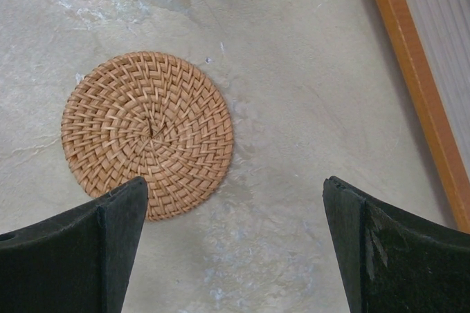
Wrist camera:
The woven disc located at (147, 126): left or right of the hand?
My answer: left.
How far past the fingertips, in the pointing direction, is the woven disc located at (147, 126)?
4.1 centimetres more.
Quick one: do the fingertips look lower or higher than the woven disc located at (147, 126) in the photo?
In the photo, the fingertips appear lower than the woven disc located at (147, 126).
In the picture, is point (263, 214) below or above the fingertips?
In the picture, point (263, 214) is below the fingertips.
